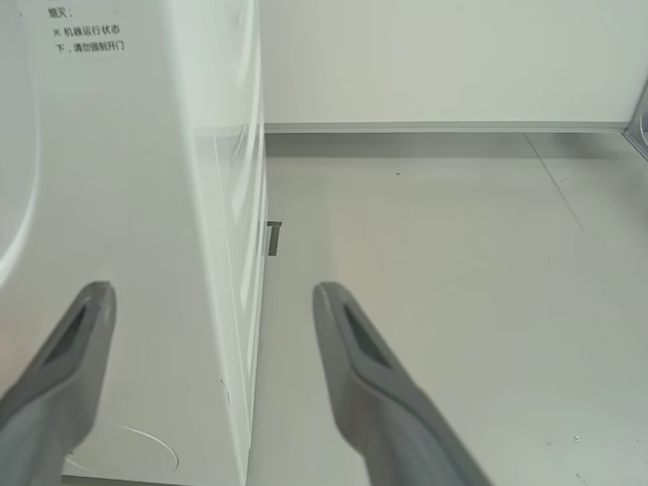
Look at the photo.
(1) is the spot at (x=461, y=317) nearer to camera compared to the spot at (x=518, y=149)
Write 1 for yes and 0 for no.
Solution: 1
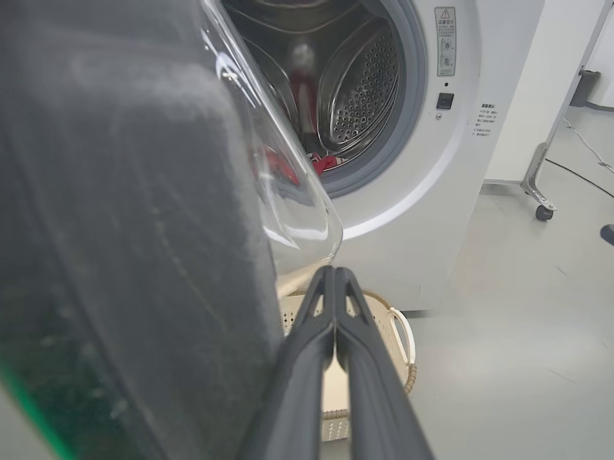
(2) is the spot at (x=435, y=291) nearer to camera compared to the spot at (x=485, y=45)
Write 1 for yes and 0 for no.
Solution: 0
